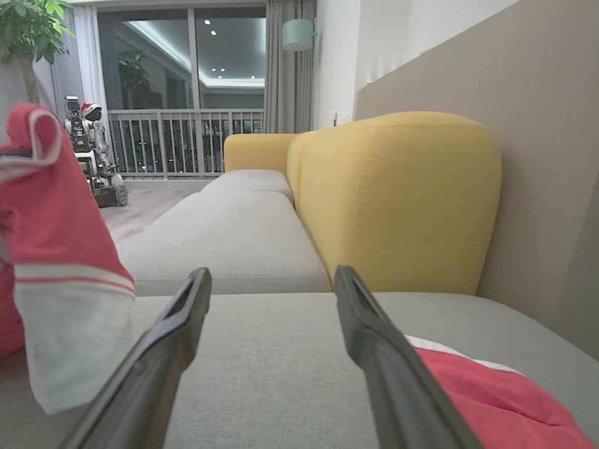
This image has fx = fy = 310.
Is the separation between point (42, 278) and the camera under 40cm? Yes
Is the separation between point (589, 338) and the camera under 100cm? Yes
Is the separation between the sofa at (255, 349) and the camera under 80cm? Yes
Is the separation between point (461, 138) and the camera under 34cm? No
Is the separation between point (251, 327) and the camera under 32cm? No
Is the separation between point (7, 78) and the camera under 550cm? Yes
